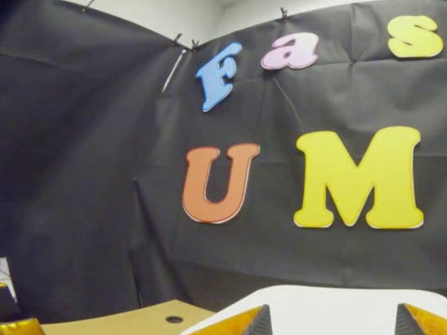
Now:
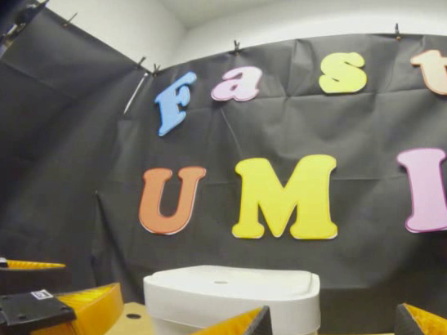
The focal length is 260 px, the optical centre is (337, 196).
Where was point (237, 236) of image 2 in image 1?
[300, 225]
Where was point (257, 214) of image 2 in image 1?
[324, 198]
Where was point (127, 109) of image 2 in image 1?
[166, 87]
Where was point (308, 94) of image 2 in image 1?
[377, 59]
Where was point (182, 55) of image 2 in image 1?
[223, 30]
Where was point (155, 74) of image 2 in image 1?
[194, 50]
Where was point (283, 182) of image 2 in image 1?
[356, 159]
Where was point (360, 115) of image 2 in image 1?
[441, 83]
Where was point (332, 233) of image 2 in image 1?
[417, 221]
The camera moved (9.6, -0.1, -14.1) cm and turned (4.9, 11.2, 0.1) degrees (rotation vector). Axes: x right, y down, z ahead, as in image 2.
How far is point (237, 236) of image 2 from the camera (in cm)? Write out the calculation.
In image 1: (300, 225)
Lens distortion: too large to triangulate
Estimated depth ≈ 83.3 cm
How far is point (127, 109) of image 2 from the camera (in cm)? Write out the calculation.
In image 1: (166, 87)
Lens distortion: too large to triangulate
Estimated depth ≈ 101.0 cm
